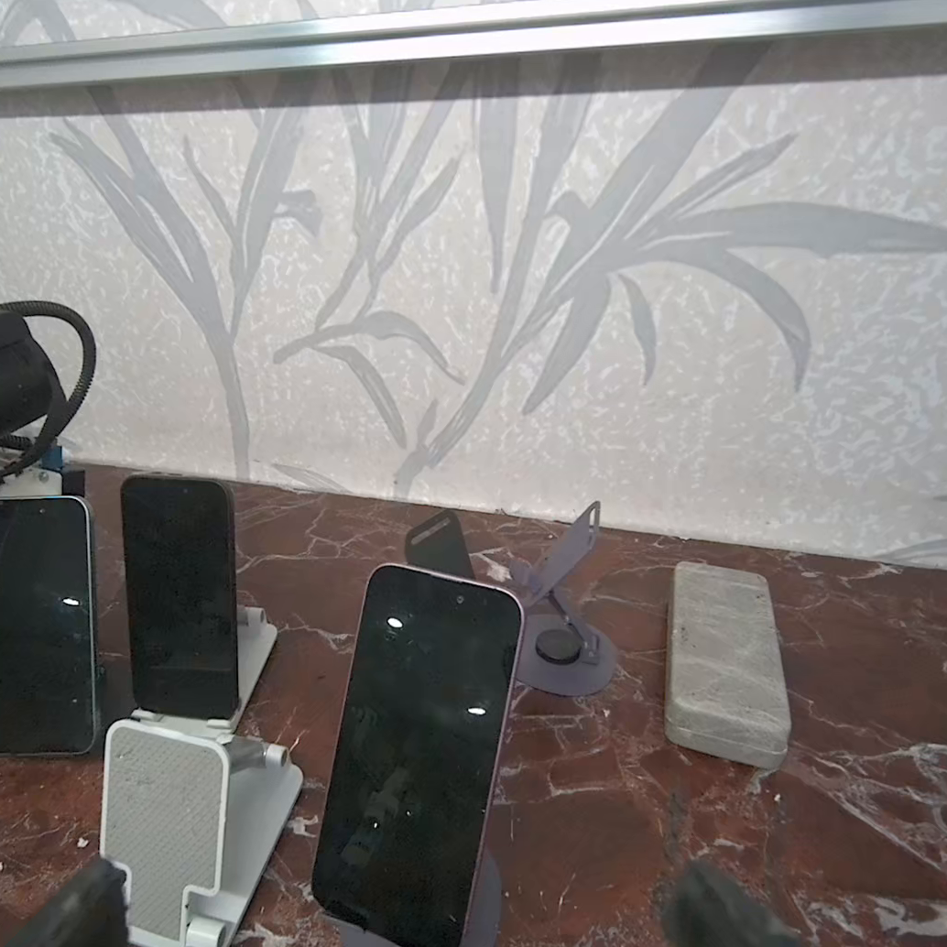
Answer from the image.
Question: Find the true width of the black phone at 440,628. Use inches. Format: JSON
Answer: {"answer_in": 2.7}

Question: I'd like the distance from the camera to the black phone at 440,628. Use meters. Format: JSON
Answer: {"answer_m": 0.261}

